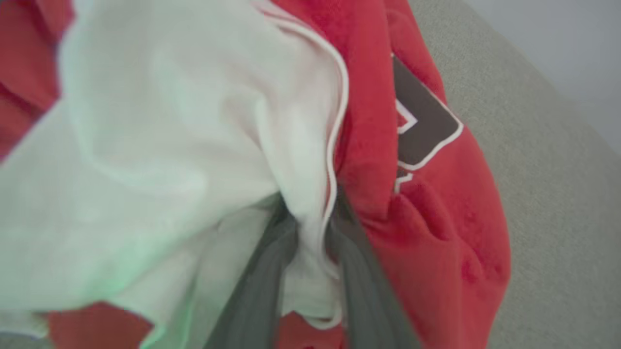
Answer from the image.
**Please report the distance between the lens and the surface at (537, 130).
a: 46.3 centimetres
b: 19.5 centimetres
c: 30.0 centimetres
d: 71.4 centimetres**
b

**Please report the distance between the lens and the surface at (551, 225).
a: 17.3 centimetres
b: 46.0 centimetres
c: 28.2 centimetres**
a

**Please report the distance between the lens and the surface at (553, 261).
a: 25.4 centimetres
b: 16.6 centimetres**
b

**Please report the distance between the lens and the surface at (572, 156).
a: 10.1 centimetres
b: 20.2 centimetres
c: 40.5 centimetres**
b

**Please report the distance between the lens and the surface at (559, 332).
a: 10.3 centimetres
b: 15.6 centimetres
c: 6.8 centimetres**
b

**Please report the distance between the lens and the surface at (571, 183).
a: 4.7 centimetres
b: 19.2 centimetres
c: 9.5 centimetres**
b

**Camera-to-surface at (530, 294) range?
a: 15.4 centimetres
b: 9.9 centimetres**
a

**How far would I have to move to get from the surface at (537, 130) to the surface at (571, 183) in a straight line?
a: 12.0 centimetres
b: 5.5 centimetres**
b

